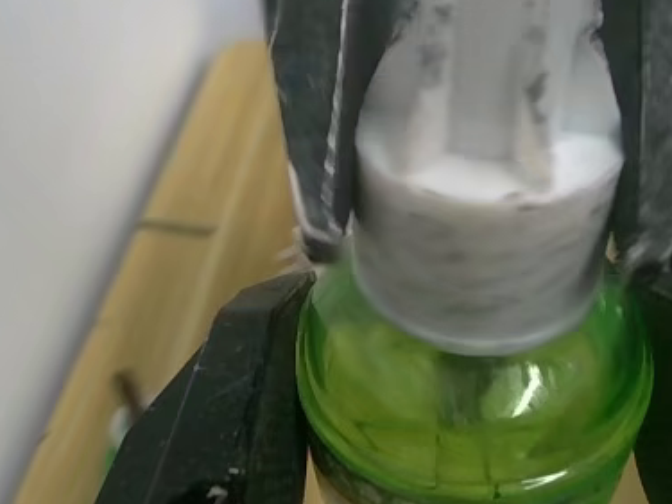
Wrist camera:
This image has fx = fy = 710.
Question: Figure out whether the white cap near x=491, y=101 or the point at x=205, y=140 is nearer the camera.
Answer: the white cap near x=491, y=101

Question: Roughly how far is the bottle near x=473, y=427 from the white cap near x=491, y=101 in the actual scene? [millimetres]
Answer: approx. 31 millimetres

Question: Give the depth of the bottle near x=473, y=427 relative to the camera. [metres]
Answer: approx. 0.066 metres

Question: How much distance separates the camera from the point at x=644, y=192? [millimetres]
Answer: approx. 65 millimetres

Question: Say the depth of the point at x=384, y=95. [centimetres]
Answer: approx. 5.9 centimetres

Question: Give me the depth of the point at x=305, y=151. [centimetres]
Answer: approx. 6.8 centimetres

